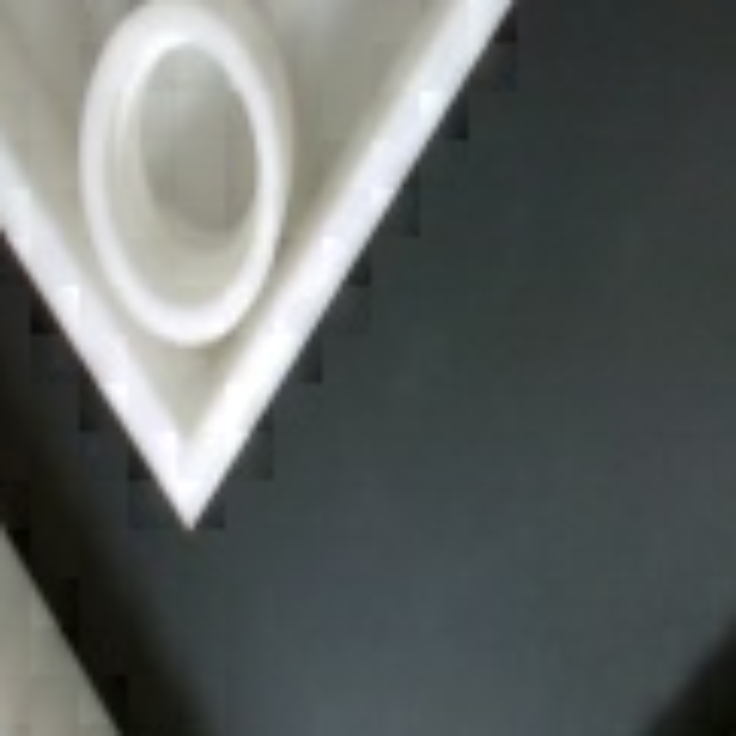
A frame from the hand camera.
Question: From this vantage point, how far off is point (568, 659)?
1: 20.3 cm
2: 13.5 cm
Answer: 1

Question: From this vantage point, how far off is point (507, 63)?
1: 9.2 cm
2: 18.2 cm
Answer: 2

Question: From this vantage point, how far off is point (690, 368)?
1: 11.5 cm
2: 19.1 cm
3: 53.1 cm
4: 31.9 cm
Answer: 2

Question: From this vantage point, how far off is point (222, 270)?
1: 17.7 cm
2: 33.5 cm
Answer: 1

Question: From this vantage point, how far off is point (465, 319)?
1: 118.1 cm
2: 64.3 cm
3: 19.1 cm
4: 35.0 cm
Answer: 3

